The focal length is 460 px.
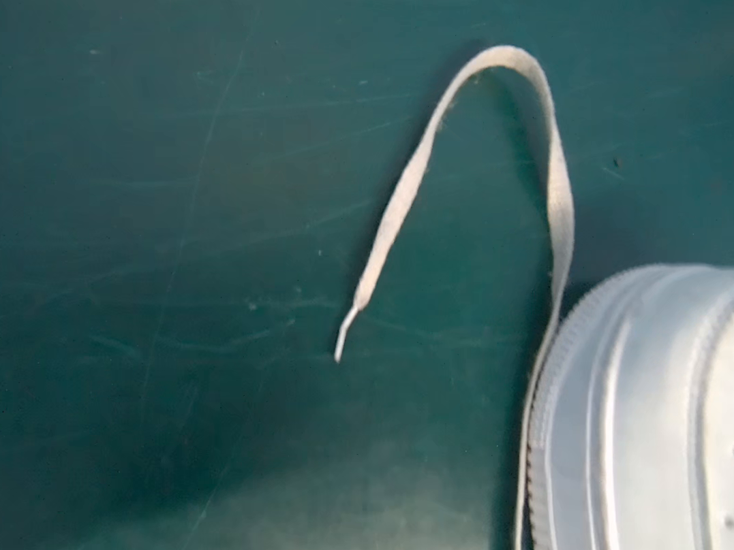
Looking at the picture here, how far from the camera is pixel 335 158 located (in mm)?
154

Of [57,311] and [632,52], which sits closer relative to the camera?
[57,311]

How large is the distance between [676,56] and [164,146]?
205 mm

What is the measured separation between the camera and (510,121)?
0.591 ft

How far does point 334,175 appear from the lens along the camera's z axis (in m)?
0.15

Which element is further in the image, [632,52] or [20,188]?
[632,52]

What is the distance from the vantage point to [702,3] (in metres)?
0.22

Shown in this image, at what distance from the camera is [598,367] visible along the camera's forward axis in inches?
5.71

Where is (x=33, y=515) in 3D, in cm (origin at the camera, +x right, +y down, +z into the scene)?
(-9.0, 6.0, 10.9)

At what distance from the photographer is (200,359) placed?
0.13 meters

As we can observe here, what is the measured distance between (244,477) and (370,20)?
0.480 feet

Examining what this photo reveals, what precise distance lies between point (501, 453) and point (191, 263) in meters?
0.12

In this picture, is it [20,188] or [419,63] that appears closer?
[20,188]

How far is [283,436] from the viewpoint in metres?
0.13

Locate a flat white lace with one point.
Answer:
(507, 57)

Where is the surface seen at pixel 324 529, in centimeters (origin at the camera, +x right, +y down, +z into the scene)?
(-1.4, 7.4, 13.4)

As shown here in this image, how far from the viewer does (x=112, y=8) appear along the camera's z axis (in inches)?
5.42

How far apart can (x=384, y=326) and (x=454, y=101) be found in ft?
0.26
